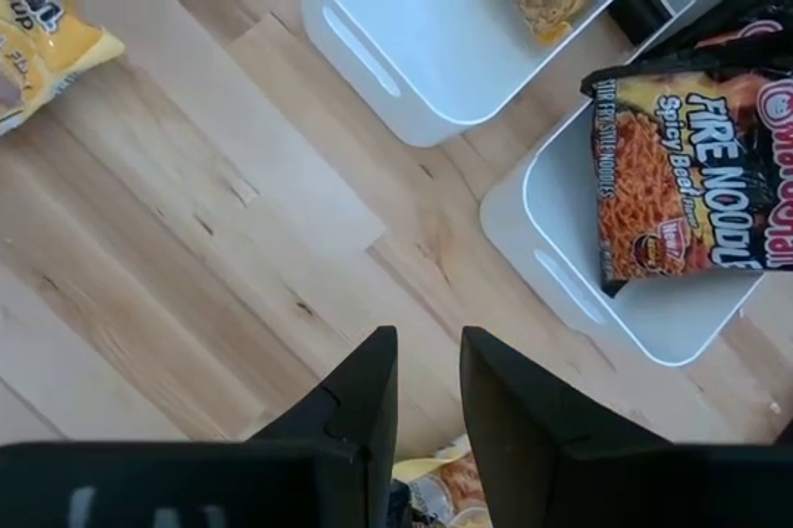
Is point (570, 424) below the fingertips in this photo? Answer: yes
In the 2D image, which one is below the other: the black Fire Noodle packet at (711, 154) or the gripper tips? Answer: the gripper tips
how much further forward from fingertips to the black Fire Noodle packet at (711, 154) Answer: 153 millimeters
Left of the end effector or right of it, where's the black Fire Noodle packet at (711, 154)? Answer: right
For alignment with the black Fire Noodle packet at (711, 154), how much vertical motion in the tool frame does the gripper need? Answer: up: 25 millimeters
